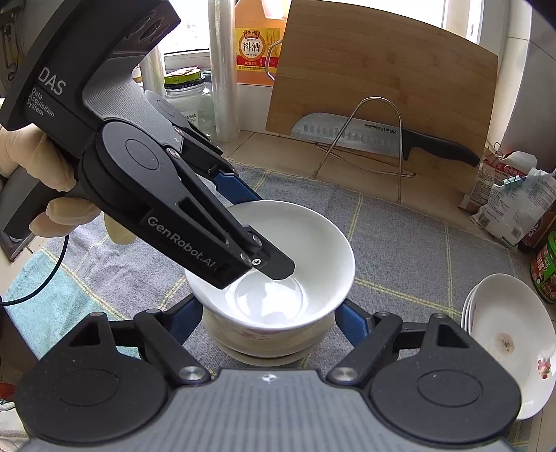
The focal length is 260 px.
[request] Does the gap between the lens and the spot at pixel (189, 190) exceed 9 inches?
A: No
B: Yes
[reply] A
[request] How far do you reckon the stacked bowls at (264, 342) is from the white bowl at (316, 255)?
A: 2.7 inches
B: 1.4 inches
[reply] A
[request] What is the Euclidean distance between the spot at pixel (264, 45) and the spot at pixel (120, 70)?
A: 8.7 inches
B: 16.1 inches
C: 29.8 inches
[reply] B
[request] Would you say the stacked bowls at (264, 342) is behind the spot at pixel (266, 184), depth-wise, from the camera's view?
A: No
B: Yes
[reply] A
